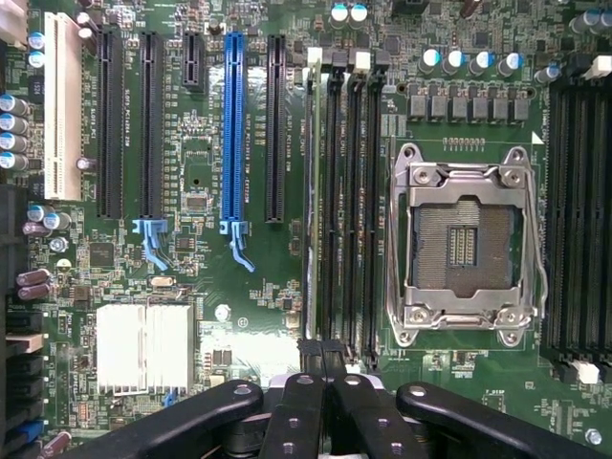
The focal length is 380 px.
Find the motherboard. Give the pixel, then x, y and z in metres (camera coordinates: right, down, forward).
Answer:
[201, 286], at (-0.052, 0.026, 0.189)

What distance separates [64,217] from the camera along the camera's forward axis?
183 mm

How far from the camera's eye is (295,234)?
18.9 cm

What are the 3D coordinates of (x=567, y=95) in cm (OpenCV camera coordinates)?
(13.2, -7.0, 18.7)

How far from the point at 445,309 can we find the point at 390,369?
4.1cm

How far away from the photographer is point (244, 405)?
3.68 inches

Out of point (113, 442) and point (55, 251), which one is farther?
point (55, 251)

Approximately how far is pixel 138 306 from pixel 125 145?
8.0cm

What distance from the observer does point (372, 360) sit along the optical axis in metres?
0.183

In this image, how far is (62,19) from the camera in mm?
170

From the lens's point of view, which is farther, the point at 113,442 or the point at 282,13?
the point at 282,13

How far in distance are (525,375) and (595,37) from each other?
0.177 meters

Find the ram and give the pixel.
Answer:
[314,191]

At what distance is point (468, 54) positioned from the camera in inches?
7.42

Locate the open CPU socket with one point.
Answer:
(466,244)

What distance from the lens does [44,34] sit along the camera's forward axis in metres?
0.183

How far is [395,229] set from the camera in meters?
0.188

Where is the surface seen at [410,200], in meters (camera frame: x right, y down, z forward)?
(0.051, -0.016, 0.183)

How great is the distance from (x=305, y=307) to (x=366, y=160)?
0.080m

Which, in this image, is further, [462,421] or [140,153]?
[140,153]
